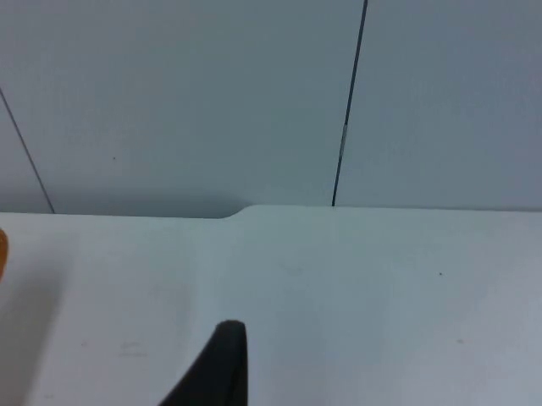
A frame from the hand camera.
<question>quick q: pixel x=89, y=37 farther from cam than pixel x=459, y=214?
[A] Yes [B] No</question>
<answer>B</answer>
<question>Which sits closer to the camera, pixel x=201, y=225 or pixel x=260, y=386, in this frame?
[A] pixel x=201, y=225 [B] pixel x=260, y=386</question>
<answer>B</answer>
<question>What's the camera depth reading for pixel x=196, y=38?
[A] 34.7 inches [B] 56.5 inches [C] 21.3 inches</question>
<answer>C</answer>
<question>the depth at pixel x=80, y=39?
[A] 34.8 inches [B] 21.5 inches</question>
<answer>B</answer>
